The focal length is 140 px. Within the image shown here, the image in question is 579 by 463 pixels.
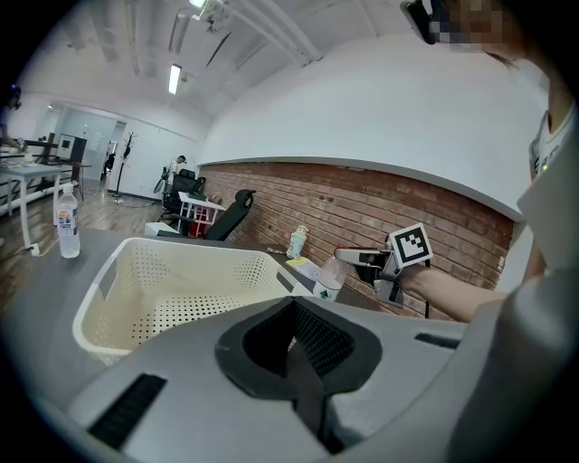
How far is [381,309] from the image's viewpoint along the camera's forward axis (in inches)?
22.83

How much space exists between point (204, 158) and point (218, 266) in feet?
12.441

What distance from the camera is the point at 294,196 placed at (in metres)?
1.070

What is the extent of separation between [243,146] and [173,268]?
1.713 meters

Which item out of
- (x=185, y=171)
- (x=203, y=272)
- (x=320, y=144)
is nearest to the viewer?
(x=203, y=272)

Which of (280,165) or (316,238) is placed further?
(280,165)

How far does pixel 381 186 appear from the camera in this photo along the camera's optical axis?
2.212ft

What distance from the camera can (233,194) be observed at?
5.719 ft

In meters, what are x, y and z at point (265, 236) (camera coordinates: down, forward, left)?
(0.059, 1.226, 0.224)

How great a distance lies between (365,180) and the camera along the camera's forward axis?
0.738 meters

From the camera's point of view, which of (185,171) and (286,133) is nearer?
(286,133)

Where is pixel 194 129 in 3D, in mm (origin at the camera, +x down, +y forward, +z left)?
(-3067, 3108, 2936)

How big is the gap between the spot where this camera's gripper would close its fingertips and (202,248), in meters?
0.291

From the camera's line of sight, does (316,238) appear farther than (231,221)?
No

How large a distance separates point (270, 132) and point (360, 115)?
0.877m

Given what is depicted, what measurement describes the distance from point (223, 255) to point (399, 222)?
79.6cm

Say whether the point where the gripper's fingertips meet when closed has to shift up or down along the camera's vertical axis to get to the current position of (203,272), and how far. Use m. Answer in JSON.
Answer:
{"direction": "down", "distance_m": 0.057}

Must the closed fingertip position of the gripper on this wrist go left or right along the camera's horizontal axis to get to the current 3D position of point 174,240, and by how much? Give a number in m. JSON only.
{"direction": "left", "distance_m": 0.532}

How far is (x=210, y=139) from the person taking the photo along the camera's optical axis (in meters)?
2.951

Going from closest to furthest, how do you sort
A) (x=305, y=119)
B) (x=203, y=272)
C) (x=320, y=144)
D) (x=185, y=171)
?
1. (x=203, y=272)
2. (x=320, y=144)
3. (x=305, y=119)
4. (x=185, y=171)

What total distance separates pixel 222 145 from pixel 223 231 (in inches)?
80.48

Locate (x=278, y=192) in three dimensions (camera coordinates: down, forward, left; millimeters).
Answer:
(-339, 1196, 108)

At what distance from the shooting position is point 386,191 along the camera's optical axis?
0.653m

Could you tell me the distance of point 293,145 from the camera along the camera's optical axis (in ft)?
3.133

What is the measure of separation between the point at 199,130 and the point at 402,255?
5.288 metres

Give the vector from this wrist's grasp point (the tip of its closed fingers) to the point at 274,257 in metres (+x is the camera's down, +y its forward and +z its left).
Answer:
(0.108, 0.685, 0.101)

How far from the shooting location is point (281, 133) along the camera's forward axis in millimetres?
1069
